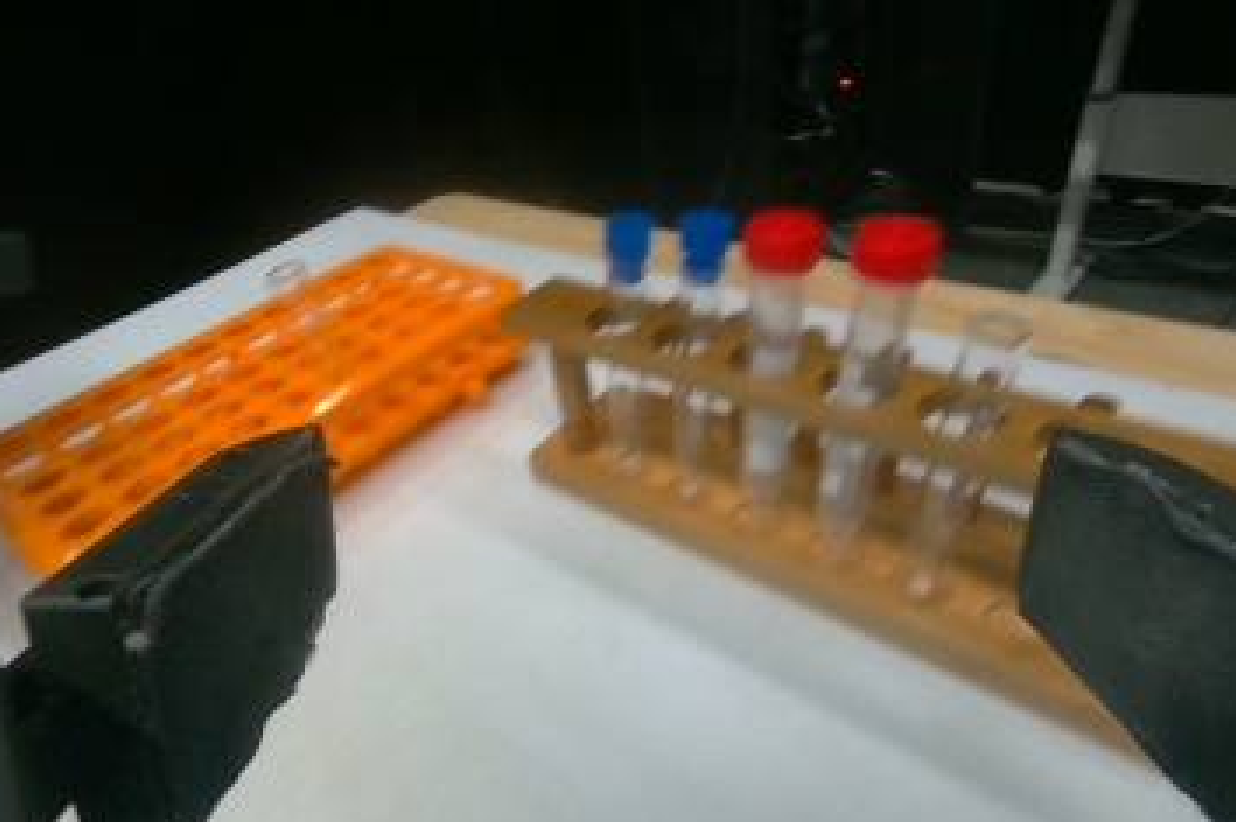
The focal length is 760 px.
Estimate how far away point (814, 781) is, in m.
0.215
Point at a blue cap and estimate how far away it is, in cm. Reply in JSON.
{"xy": [628, 229], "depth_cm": 24.8}
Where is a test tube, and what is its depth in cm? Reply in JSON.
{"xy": [894, 243], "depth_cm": 19.4}
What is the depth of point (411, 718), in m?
0.249
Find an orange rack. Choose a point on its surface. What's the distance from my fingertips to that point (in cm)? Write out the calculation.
Where the fingertips would meet: at (657, 463), depth ≈ 11.2 cm
Orange rack: at (358, 355), depth ≈ 35.6 cm
Ahead = object depth - fingertip depth = 35.6 - 11.2 = 24.4 cm
Right of the fingertips ≈ -12.0 cm
Down from the fingertips ≈ -3.6 cm
Straight-line distance = √(ahead² + right² + down²) = √(24.4² + (-12.0)² + (-3.6)²) = 27.4 cm
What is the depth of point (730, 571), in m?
0.283
